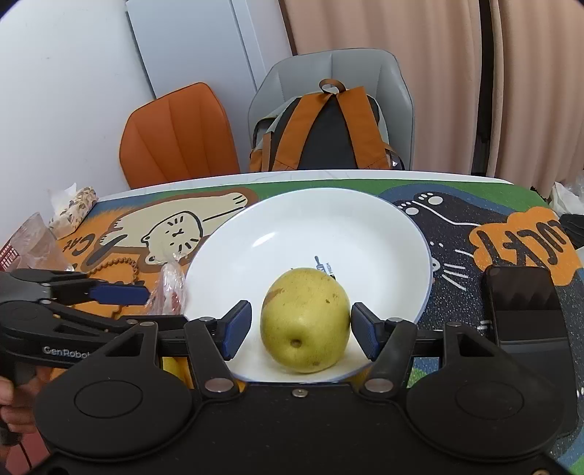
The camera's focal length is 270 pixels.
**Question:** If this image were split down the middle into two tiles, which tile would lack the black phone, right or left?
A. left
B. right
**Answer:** A

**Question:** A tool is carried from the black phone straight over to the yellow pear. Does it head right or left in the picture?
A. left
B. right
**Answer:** A

